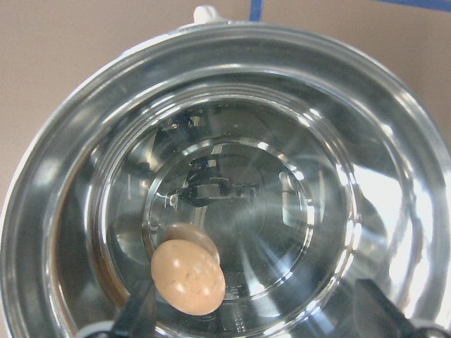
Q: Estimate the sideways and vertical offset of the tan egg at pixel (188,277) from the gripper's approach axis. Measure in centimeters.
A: 4.1 cm left, 2.9 cm down
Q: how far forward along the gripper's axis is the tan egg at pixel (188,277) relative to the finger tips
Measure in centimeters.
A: roughly 7.4 cm
